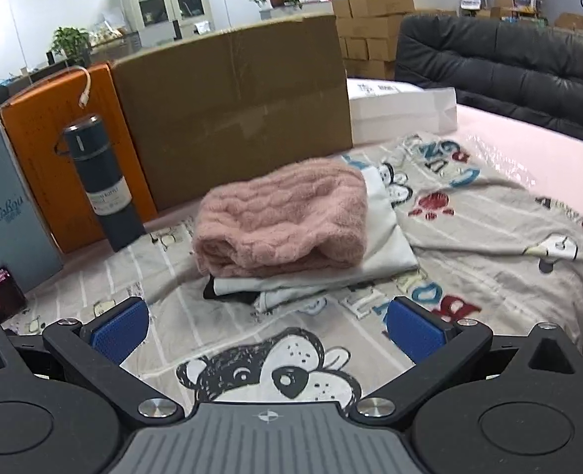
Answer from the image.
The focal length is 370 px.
How far away from the viewer does pixel [500, 341] sit?
(A) 56 millimeters
(B) 85 millimeters
(B)
Which lies at a shorter distance from the camera: pixel [421, 333] or pixel [80, 166]?
(A) pixel [421, 333]
(B) pixel [80, 166]
(A)
Pixel [53, 97] and pixel [544, 1]: which one is nearer to the camera?
(A) pixel [544, 1]
(B) pixel [53, 97]
(B)
Determine whether pixel [471, 48] is located at a distance greater than 3500 millimeters from the camera.
(A) No
(B) Yes
(A)
Camera-to-pixel [133, 176] range?
(A) 585 millimeters
(B) 1042 millimeters
(A)
